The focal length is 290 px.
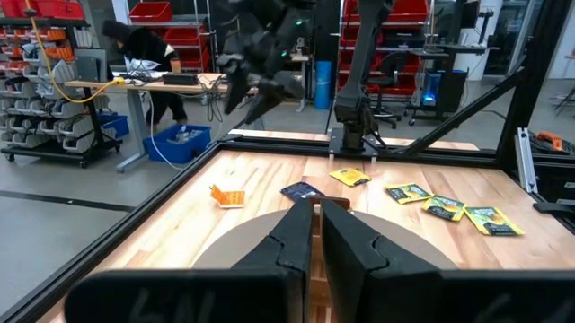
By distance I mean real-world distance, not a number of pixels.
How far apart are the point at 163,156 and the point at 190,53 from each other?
2.63 m

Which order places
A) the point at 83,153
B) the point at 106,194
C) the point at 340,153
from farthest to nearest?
the point at 83,153 > the point at 106,194 > the point at 340,153

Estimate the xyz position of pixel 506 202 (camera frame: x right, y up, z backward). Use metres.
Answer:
(0.429, -0.076, -0.571)

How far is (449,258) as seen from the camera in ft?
1.40

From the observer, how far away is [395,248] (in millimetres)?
68

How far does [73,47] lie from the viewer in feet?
7.83

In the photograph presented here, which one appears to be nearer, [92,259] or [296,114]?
[92,259]

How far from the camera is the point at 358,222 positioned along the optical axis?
8.3cm

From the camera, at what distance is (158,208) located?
0.55 metres

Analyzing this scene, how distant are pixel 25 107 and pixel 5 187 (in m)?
0.71

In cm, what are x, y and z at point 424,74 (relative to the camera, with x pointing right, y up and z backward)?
(169.0, 112.3, -363.2)

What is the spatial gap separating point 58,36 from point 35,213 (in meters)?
1.41

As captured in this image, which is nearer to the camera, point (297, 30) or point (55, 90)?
point (297, 30)

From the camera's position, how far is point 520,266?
1.353 feet

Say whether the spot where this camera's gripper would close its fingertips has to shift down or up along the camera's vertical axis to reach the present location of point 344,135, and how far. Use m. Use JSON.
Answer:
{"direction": "up", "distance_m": 0.095}

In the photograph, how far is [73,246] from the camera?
171.3 centimetres

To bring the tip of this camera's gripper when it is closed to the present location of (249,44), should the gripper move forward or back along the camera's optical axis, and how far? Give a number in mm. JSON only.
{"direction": "forward", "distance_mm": 323}

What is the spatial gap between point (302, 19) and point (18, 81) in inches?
121.60

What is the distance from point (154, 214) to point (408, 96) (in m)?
3.92

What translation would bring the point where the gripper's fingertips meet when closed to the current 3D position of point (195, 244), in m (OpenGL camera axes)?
(-0.159, -0.108, -0.348)

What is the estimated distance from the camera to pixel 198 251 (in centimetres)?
44.3

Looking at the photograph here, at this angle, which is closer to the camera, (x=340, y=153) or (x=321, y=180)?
(x=321, y=180)

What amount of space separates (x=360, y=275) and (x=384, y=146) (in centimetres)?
74.1

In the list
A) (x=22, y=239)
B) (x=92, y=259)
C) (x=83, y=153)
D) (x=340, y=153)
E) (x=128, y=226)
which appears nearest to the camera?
(x=92, y=259)

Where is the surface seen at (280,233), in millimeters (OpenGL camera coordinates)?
(-2, -18, -76)

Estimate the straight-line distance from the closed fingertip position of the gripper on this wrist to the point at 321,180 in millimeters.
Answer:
550

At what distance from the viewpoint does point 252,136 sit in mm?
867
